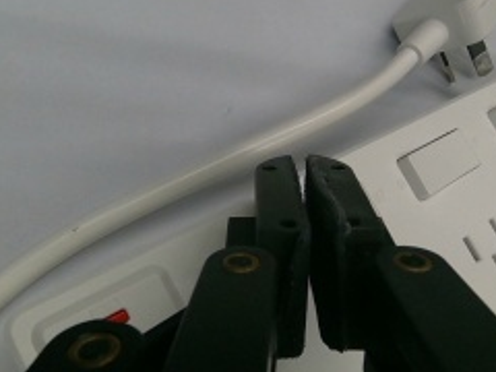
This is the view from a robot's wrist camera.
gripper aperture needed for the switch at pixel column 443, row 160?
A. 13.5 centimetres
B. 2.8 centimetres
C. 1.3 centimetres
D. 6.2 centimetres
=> C
